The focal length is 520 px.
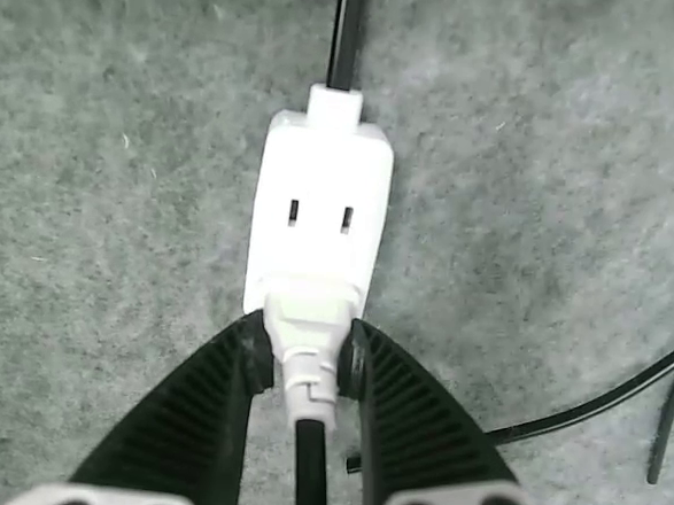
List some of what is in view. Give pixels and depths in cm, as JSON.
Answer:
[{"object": "white outlet socket", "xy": [323, 211], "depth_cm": 11.9}, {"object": "white two-prong plug", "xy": [305, 341], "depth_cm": 11.6}]

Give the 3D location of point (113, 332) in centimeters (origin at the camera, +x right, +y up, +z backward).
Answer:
(-6.4, -2.3, -14.9)

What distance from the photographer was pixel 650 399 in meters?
0.17

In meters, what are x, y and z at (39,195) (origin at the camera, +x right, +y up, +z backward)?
(-0.075, 0.014, -0.131)

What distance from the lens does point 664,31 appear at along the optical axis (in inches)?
4.66

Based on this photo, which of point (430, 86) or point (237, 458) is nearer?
point (237, 458)

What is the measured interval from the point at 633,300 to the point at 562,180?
0.04 meters

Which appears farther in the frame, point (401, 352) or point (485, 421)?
point (485, 421)

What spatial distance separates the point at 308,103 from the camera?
0.12 metres

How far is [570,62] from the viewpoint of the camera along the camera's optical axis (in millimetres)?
121

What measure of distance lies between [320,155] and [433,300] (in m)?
0.06

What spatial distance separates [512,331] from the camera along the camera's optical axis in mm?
153

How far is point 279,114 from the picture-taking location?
0.399 ft

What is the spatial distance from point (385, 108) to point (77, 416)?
132 mm

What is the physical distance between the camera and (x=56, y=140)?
12.5cm

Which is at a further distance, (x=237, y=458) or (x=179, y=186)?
(x=179, y=186)

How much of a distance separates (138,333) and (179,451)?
7.3cm

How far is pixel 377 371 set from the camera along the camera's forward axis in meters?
0.11
